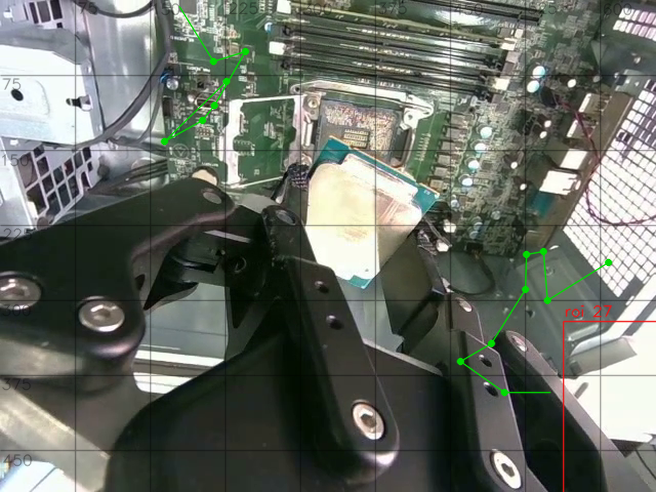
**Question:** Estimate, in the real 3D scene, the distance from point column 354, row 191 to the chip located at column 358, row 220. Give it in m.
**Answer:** 0.011 m

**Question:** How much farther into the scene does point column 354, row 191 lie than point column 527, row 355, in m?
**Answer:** 0.030 m

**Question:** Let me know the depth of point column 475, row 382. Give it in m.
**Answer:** 0.083 m

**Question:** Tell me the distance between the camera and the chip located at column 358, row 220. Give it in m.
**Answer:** 0.141 m

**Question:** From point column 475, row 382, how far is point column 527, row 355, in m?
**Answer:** 0.032 m

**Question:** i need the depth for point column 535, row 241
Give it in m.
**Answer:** 0.325 m

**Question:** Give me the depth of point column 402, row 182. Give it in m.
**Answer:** 0.141 m

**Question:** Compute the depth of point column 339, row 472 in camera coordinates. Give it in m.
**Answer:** 0.060 m

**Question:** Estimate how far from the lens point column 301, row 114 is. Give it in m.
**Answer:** 0.286 m

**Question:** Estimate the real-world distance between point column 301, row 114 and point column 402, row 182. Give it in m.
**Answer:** 0.166 m

